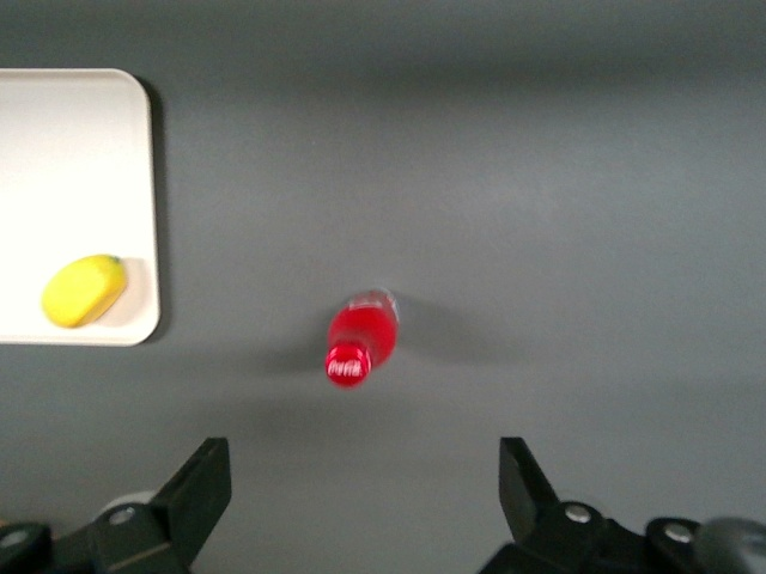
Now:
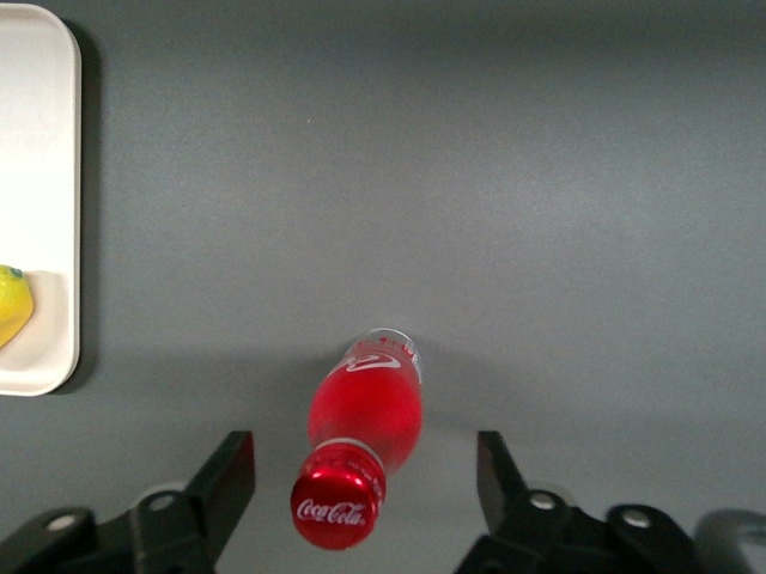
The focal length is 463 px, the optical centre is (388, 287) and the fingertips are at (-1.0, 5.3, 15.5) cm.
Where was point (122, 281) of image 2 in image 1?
[186, 262]
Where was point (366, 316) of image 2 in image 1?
[360, 279]
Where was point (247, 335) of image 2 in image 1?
[276, 297]
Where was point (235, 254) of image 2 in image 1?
[265, 239]
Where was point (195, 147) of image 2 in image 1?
[234, 165]
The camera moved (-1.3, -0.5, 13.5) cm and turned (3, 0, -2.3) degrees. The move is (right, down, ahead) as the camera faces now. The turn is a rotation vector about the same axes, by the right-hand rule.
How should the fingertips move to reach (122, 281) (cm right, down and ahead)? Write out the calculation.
Match in image 1: (186, 262)
Lens distortion: small
Corrected for the turn = (186, 262) rotated by (-3, 0, 2.3) degrees = (187, 278)
Disparity in x = 187 − 122 = 65 px
Pixels from centre = 187 − 388 = -201 px
Depth = (focal length × move right − pixels from centre × move ahead) ÷ disparity = (463 × (-1.3) − (-201) × 13.5) ÷ 65 = (-601.9 − (-2713.5)) ÷ 65 = 2111.6 ÷ 65 = 32.5 cm
Right of the camera ≈ -18.9 cm
Down from the camera ≈ -0.4 cm
From the fingertips = (right, down, depth) − fingertips = (-18.9, -0.4, 32.5) − (-1.0, 5.3, 15.5) = (-17.9, -5.7, 17.0) cm
Is that point where the fingertips would close? no
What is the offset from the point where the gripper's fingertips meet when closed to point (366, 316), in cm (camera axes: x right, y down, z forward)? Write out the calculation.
Match in image 1: (360, 279)
Lens distortion: small
Corrected for the turn = (360, 279) rotated by (-3, 0, 2.3) degrees = (360, 302)
Disparity in y = 302 − 316 = -14 px
Pixels from centre = 302 − 287 = 15 px
Depth = (focal length × move down − pixels from centre × move ahead) ÷ disparity = (463 × (-0.5) − 15 × 13.5) ÷ (-14) = (-231.5 − 202.5) ÷ (-14) = -434 ÷ (-14) = 31.0 cm
Right of the camera = (x − centre x) × depth ÷ focal length = (366 − 388) × 31.0 ÷ 463 = -1.5 cm
Down from the camera = (y − centre y) × depth ÷ focal length = (316 − 287) × 31.0 ÷ 463 = 1.9 cm
From the fingertips = (right, down, depth) − fingertips = (-1.5, 1.9, 31.0) − (-1.0, 5.3, 15.5) = (-0.5, -3.4, 15.5) cm
Is that point where the fingertips would close? no
